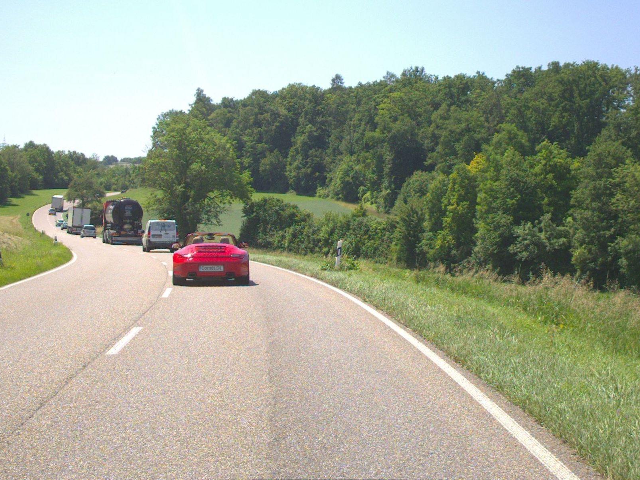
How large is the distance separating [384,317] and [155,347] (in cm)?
571

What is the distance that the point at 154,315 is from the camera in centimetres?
2200

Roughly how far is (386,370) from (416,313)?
285 inches

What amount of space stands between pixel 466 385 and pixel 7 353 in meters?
5.80

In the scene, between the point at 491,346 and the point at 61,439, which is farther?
the point at 491,346

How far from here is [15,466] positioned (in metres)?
8.46

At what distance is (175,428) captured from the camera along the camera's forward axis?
10.0m

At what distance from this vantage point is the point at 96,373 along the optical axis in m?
13.6

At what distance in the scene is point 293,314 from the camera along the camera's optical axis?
2219 centimetres

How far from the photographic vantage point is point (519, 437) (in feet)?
31.8

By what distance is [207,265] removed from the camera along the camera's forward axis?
103 feet

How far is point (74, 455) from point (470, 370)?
5.99m

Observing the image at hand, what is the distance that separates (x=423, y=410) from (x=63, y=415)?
285 cm

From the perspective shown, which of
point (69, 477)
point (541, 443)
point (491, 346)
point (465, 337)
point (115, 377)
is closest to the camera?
point (69, 477)

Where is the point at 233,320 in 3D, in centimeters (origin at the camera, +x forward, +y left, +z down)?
(2099, 133, 122)

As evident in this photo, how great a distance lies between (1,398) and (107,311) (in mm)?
11253

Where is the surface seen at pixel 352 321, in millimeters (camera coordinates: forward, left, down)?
(20742, -484, 1224)

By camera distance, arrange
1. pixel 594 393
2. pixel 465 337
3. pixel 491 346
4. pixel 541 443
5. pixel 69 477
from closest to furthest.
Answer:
pixel 69 477 → pixel 541 443 → pixel 594 393 → pixel 491 346 → pixel 465 337

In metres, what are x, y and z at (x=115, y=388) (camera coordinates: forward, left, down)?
(12.47, 1.86, 1.34)

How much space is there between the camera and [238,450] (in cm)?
902

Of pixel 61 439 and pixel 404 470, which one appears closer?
pixel 404 470

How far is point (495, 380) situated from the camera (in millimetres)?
12712

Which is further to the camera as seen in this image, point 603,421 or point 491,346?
point 491,346
